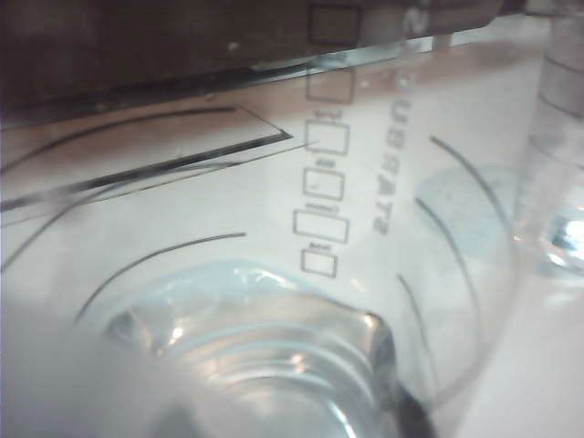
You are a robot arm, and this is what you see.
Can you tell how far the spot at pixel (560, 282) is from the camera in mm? 160 millimetres from the camera.
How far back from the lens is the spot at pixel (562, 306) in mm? That's 151 millimetres.
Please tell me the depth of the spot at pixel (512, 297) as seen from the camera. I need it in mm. Roughly 151 millimetres from the viewpoint.
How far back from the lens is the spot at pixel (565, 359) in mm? I'd estimate 132 millimetres.
